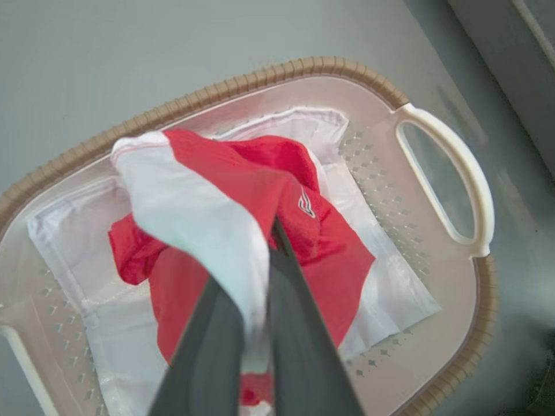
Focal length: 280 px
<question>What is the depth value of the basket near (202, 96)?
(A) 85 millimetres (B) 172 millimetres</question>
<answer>(B) 172 millimetres</answer>
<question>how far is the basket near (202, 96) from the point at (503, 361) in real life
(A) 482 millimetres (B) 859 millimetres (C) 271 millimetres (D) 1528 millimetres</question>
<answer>(A) 482 millimetres</answer>
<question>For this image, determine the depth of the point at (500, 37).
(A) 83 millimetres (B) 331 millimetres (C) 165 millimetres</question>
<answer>(B) 331 millimetres</answer>
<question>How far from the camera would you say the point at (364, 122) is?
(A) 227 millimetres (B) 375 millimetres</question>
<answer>(A) 227 millimetres</answer>
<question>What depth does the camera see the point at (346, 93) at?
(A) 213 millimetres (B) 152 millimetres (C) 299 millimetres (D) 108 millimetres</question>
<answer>(A) 213 millimetres</answer>
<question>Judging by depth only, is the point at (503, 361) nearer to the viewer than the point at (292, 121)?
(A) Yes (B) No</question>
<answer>(B) No</answer>
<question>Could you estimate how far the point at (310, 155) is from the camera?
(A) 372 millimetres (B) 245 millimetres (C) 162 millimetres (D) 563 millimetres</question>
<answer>(B) 245 millimetres</answer>
